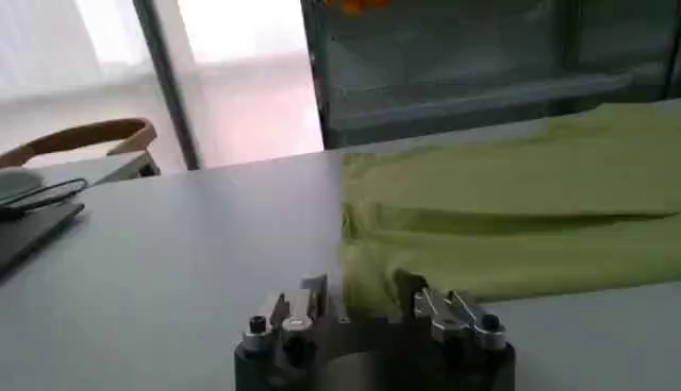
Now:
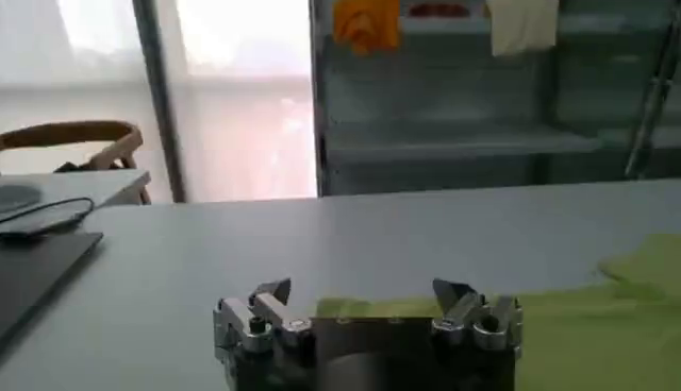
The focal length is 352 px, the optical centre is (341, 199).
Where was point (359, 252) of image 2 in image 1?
[331, 196]
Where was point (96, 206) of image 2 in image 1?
[90, 185]
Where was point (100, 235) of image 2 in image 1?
[79, 207]
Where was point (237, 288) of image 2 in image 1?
[200, 239]
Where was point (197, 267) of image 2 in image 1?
[167, 224]
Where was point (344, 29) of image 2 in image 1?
out of view
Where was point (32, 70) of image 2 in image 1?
[50, 78]
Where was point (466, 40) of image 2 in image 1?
out of view
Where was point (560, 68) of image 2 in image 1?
[580, 3]
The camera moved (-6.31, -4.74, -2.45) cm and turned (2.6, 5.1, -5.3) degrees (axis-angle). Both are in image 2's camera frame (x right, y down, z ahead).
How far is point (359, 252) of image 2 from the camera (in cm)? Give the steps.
In image 1: (331, 196)
Lens distortion: small
Without the rotation = (331, 196) rotated by (-2.6, -5.1, 5.3) degrees = (299, 210)
Disparity in x = 299 − 359 = -60 px
Pixels from centre = 299 − 341 = -42 px
Depth = (focal length × move right − pixels from centre × move ahead) / disparity = (352 × (-6.31) − (-42) × (-2.45)) / (-60) = (-2221.12 − 102.9) / (-60) = -2324.02 / (-60) = 38.7 cm
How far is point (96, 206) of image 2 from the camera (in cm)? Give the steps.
In image 1: (90, 185)
Lens distortion: small
Without the rotation = (90, 185) rotated by (-2.6, -5.1, 5.3) degrees = (42, 174)
Disparity in x = 42 − 96 = -54 px
Pixels from centre = 42 − 341 = -299 px
Depth = (focal length × move right − pixels from centre × move ahead) / disparity = (352 × (-6.31) − (-299) × (-2.45)) / (-54) = (-2221.12 − 732.55) / (-54) = -2953.67 / (-54) = 54.7 cm
